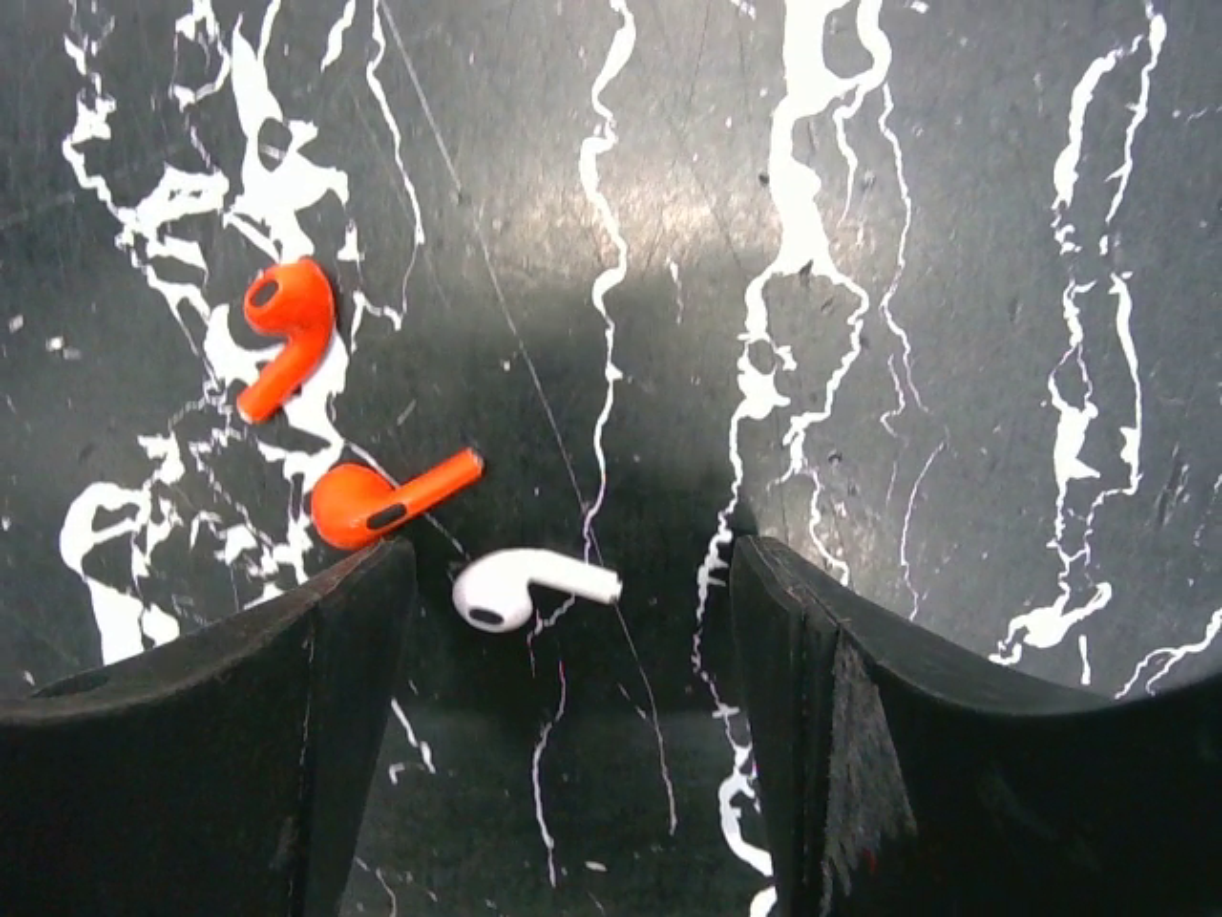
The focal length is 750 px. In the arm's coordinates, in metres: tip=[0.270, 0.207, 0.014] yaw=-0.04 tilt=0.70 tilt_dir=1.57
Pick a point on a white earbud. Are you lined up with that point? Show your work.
White earbud: pixel (493, 602)
Going straight down, the gripper lands at: (572, 544)
Gap right in the image ≈ -0.016 m
Gap up in the image ≈ -0.011 m
Image right, in the arm's axes = (cos(yaw), sin(yaw)) = (cos(-0.04), sin(-0.04)) = (0.999, -0.040)
Image up, in the arm's axes = (-sin(yaw), cos(yaw)) = (0.040, 0.999)
Move = gap right · image right + gap up · image up = -0.016 · (0.999, -0.040) + (-0.011) · (0.040, 0.999) = (-0.016, -0.010) m
Target = tip + move = (0.270, 0.207) + (-0.016, -0.010) = (0.254, 0.197) m
Length of the move = √((-0.016)² + (-0.010)²) = 0.019 m
Lined up (within 0.02 m)? 0.019 < 0.02, so yes
